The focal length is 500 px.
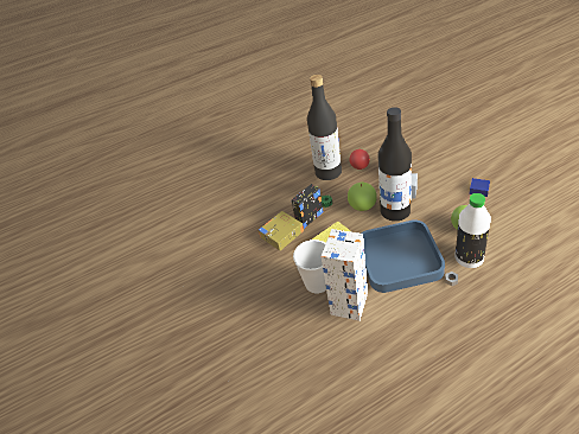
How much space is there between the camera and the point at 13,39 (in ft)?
7.981

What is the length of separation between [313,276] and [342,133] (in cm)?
60.3

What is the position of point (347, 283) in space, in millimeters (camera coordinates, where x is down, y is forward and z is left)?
(129, 970, -114)

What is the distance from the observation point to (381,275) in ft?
3.665

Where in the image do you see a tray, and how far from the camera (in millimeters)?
(401,256), 1145 millimeters

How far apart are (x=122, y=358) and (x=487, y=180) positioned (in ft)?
3.116

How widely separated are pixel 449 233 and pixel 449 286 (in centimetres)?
15.5

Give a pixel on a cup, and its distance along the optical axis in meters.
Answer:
[311, 260], 1.127 meters

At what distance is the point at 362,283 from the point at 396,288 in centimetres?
10.6

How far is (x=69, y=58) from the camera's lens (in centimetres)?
218.6

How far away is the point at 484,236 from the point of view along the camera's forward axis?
3.373ft

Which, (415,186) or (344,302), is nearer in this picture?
(344,302)

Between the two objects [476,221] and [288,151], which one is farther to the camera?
[288,151]

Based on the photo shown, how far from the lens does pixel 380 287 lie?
1078 mm

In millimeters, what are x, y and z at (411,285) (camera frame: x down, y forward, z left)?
(148, 1083, -267)

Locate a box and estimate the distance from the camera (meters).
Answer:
(307,205), 1.225 meters

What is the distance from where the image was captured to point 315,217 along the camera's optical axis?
4.169ft

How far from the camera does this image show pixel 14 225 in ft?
4.726

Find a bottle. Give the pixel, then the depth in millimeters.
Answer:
(394, 171), 1112 millimeters

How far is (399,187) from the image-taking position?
1.148 m
